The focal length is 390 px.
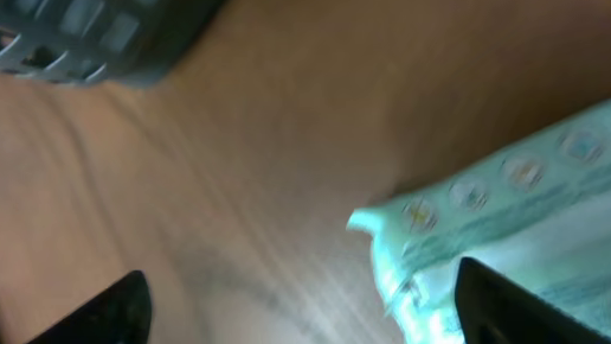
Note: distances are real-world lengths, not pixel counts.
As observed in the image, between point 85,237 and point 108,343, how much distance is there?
23.0 cm

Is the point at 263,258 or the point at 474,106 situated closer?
the point at 474,106

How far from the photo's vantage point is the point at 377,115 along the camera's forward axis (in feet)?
0.615

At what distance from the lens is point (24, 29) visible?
169 millimetres

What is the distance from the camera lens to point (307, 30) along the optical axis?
0.211 meters

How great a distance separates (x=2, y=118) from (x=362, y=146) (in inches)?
13.33

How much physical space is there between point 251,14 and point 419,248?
168 mm

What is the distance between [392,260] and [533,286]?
0.047 metres

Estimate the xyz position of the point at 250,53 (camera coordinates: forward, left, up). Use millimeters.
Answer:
(226, 33, 70)

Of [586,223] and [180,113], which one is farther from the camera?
[180,113]

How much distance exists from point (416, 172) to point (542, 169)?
5.4cm

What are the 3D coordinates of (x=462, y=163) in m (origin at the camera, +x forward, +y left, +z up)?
(0.168, -0.068, 0.004)

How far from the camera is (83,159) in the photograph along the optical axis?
278 mm

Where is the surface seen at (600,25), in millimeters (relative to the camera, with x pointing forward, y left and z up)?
(153, -118, 58)

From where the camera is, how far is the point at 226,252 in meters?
0.213

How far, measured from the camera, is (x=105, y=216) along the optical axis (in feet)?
0.850

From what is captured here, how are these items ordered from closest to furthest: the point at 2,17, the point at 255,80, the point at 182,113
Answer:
1. the point at 2,17
2. the point at 255,80
3. the point at 182,113

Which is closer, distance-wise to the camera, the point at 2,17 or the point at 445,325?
the point at 445,325

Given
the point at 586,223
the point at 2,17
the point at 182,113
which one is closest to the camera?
the point at 586,223

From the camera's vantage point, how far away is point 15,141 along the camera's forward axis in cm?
32.0

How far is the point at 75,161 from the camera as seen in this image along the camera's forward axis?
0.924 feet

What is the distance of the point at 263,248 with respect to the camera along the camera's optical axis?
0.668ft

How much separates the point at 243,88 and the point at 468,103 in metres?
0.123
